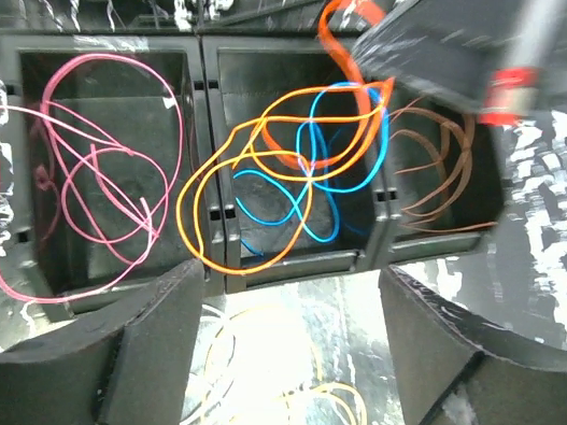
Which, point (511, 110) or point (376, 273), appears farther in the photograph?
point (376, 273)

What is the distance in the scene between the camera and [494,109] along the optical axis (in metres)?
0.15

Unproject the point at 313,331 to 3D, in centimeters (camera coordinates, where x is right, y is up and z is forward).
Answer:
(2.6, -10.4, 36.1)

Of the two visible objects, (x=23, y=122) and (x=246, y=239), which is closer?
(x=23, y=122)

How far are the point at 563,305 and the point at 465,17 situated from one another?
39.6 cm

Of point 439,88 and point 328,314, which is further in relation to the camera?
point 328,314

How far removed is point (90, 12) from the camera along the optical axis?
35.0 centimetres

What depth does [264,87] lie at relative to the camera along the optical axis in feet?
1.19

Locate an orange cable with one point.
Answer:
(245, 165)

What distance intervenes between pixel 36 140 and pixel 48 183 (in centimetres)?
3.2

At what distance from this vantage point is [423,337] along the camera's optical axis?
10.4 centimetres

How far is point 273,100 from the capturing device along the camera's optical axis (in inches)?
14.85

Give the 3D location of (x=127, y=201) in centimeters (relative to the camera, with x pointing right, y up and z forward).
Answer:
(-12.3, 0.8, 33.6)

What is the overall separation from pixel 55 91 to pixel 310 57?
0.627 ft

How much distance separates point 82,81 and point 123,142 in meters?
0.05

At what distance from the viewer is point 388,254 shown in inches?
13.29

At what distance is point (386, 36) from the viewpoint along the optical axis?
0.19 meters

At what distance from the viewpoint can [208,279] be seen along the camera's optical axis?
298 mm
